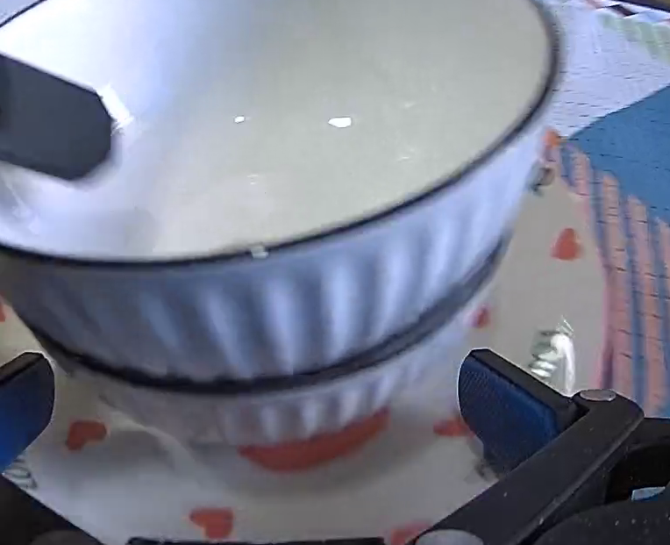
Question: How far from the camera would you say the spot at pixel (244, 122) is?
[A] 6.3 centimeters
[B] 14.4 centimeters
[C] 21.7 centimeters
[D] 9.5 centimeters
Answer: [B]

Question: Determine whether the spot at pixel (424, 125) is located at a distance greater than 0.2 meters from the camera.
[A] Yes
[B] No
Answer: [B]

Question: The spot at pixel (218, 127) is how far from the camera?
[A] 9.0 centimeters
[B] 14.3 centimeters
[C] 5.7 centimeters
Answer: [B]

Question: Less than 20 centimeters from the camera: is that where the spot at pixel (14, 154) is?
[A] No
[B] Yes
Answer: [B]

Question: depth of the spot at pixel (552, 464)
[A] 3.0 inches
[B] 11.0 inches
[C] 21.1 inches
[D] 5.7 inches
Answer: [A]

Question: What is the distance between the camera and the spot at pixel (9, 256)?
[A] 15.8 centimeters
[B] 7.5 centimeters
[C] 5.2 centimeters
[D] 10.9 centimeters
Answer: [B]

